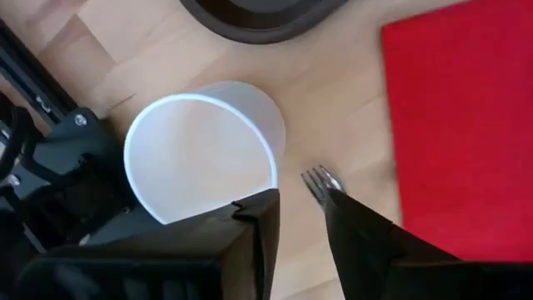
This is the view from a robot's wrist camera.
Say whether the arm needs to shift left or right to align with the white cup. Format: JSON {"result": "left"}
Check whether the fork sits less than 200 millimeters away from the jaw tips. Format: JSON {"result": true}
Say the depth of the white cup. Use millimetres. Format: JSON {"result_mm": 229}
